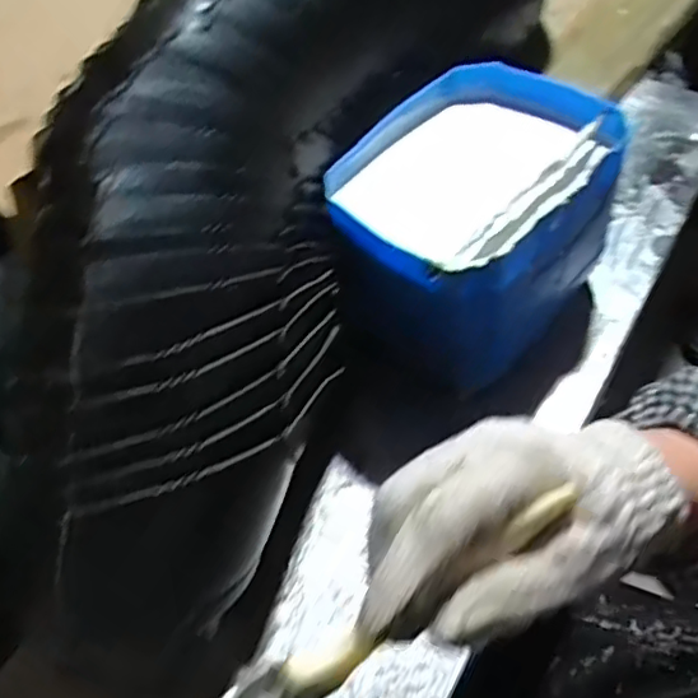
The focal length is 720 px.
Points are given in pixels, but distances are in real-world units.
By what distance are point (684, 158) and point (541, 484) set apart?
1.644 ft

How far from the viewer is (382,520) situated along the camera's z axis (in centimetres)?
27.4

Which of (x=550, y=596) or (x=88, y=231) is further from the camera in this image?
(x=88, y=231)

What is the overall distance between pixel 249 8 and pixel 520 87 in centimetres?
19.4

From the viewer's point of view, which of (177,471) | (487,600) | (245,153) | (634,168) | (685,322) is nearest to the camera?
(487,600)

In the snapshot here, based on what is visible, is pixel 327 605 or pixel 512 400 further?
pixel 512 400

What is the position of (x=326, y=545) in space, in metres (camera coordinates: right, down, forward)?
(-0.013, 0.117, 0.427)

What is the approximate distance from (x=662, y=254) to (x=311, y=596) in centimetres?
38.2

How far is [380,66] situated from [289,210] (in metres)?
0.157

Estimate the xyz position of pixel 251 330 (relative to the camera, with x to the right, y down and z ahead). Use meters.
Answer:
(-0.048, -0.009, 0.357)

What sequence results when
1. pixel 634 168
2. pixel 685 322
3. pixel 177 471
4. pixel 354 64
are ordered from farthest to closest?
pixel 685 322, pixel 634 168, pixel 354 64, pixel 177 471

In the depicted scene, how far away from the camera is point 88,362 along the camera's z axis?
12.79 inches

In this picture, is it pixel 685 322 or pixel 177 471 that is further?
pixel 685 322

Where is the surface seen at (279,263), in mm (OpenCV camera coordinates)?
(-37, -46, 380)

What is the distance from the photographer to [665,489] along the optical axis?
11.09 inches

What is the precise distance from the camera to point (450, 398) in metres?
0.484

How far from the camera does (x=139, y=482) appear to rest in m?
0.317

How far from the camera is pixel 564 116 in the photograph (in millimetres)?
511

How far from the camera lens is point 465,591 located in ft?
0.805

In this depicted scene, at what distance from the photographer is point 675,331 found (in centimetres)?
133.6

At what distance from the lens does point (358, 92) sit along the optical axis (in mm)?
482

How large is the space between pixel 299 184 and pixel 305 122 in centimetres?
4.9

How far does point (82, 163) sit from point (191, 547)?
0.223 meters
